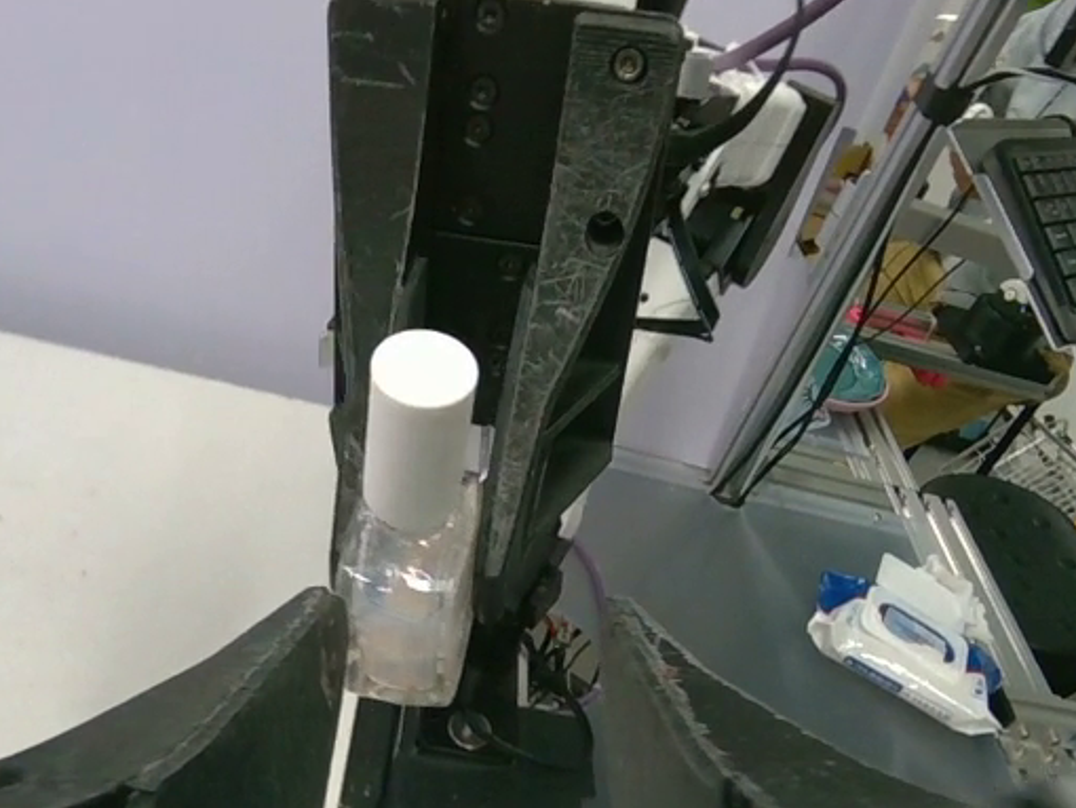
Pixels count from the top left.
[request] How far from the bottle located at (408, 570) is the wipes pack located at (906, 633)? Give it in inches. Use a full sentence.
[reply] The wipes pack located at (906, 633) and the bottle located at (408, 570) are 28.8 inches apart.
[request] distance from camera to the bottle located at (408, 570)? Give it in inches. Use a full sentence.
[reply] From the lens, the bottle located at (408, 570) is about 6.0 inches away.
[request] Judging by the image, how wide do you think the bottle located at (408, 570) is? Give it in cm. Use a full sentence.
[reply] The physical width of the bottle located at (408, 570) comes out to 2.0 centimetres.
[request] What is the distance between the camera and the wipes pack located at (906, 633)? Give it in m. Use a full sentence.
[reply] Relative to the camera, the wipes pack located at (906, 633) sits at a depth of 0.778 metres.
